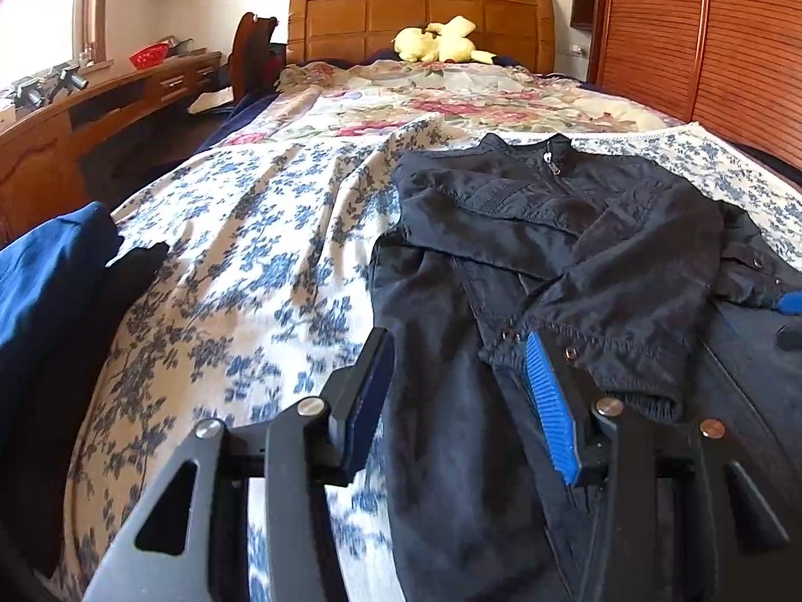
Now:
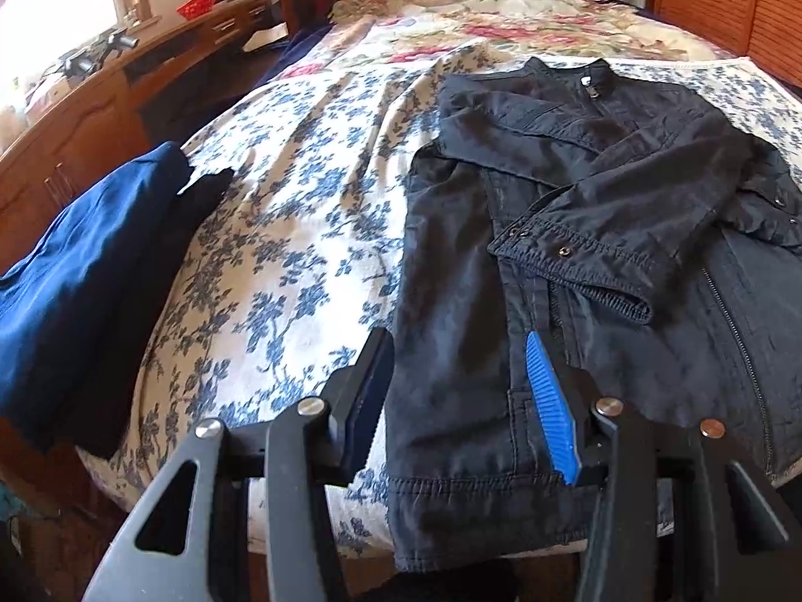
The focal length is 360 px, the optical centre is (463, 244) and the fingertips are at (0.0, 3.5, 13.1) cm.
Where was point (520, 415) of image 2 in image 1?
[567, 556]
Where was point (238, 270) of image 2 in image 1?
[172, 374]
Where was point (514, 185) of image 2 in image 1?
[493, 277]
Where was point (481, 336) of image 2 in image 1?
[497, 467]
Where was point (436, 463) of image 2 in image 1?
out of view
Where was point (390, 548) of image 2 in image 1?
out of view
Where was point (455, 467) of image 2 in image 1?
out of view
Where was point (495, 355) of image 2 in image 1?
[521, 489]
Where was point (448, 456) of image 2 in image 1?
out of view
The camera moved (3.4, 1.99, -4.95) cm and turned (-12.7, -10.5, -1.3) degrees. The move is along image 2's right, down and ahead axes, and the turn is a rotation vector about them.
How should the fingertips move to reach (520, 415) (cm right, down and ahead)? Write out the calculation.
Match in image 1: (567, 556)
Lens distortion: too large to triangulate
Depth ≈ 17.6 cm
Right of the camera ≈ 3.1 cm
Down from the camera ≈ 9.2 cm
Offset = (right, down, depth) - fingertips = (3.1, 9.2, 17.6) - (0.0, 3.5, 13.1) = (3.1, 5.7, 4.5) cm
Is that point where the fingertips would close? no
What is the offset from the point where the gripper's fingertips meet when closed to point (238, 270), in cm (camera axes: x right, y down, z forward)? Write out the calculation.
Match in image 1: (172, 374)
Lens distortion: too large to triangulate
Depth ≈ 29.3 cm
Right of the camera ≈ -21.3 cm
Down from the camera ≈ 2.4 cm
Offset = (right, down, depth) - fingertips = (-21.3, 2.4, 29.3) - (0.0, 3.5, 13.1) = (-21.3, -1.1, 16.2) cm
Is that point where the fingertips would close? no
